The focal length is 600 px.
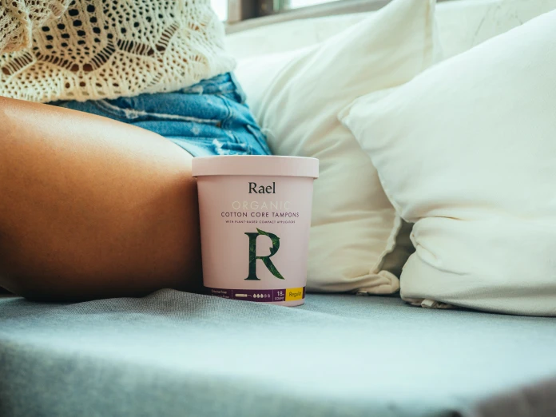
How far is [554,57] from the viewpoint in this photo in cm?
65

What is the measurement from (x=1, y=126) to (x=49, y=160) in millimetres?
56

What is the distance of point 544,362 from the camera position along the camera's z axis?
1.36 ft

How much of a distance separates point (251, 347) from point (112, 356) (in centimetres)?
10

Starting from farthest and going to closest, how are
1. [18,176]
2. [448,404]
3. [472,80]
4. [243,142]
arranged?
[243,142]
[472,80]
[18,176]
[448,404]

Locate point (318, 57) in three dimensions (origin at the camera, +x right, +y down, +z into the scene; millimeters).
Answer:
(66, -248, 981)

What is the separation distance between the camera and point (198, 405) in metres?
0.37

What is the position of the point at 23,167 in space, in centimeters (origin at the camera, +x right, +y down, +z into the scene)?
(-26, -4, 60)

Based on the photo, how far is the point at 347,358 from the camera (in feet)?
1.37

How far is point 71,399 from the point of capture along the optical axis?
1.39 ft

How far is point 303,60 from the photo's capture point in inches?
40.7

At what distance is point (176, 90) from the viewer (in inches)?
33.2

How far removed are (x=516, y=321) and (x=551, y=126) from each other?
0.21m

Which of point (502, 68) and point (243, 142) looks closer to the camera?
point (502, 68)

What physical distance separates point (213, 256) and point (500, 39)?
43cm

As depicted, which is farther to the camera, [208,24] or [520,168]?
[208,24]

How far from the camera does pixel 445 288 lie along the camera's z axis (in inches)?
26.4

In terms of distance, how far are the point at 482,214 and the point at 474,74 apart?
18 cm

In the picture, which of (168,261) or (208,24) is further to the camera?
(208,24)

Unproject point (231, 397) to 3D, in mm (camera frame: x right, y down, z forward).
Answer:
(-28, 113, 356)

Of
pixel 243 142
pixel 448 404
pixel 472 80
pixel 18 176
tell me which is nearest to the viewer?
pixel 448 404

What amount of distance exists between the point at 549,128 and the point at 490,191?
9 cm

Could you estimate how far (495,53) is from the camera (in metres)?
0.71
